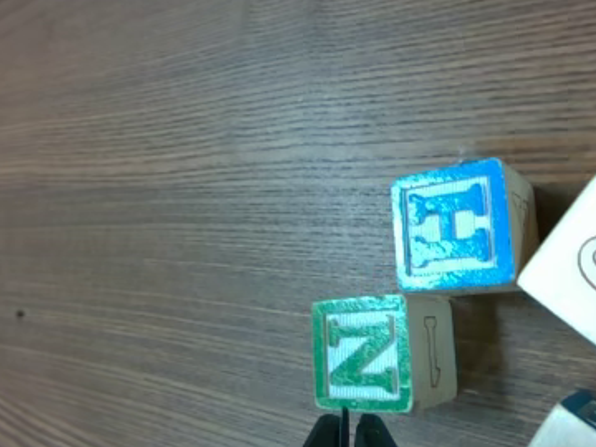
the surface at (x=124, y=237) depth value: 26.1 centimetres
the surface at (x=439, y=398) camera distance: 14.1 centimetres
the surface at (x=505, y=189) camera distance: 12.1 centimetres
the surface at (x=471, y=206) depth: 12.5 centimetres
